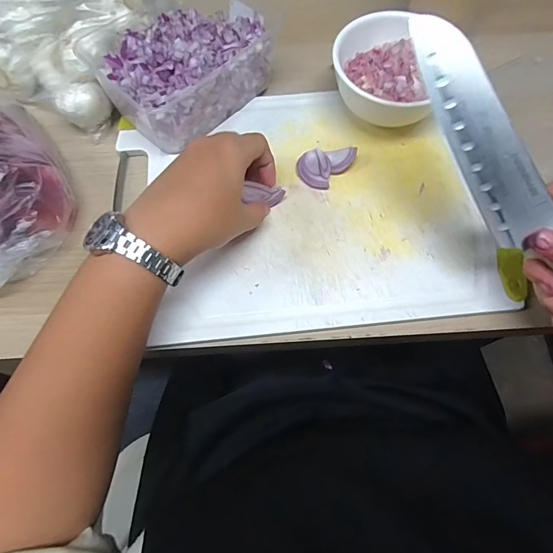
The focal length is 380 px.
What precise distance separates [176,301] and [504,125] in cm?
26.7

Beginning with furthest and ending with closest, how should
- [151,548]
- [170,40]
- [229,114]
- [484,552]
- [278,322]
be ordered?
[229,114]
[170,40]
[278,322]
[151,548]
[484,552]

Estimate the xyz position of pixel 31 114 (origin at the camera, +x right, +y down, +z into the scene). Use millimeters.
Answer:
(-254, -168, 399)

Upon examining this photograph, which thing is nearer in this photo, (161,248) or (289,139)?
(161,248)

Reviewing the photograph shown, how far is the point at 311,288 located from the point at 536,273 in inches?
6.30

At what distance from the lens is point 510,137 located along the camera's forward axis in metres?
0.25

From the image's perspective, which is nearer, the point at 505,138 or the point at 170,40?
the point at 505,138

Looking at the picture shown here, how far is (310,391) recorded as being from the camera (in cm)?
45.8

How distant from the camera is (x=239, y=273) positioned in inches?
12.76

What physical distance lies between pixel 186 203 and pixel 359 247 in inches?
6.29

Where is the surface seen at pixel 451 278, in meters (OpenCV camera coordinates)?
(0.146, 0.002, 0.322)

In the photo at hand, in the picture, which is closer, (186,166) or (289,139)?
(186,166)

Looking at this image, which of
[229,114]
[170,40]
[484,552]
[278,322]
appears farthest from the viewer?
[229,114]

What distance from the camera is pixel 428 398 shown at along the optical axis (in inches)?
17.69

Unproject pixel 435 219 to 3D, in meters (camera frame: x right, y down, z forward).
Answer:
(0.141, -0.051, 0.342)

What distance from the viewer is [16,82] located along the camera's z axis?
0.38 metres

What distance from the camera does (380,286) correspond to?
320 mm

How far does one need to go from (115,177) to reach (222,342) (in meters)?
0.19

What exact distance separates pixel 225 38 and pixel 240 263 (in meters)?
0.21

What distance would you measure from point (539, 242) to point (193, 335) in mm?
253

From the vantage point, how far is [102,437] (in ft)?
0.80

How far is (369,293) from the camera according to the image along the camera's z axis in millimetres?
318

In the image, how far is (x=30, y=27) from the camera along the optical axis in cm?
35.8
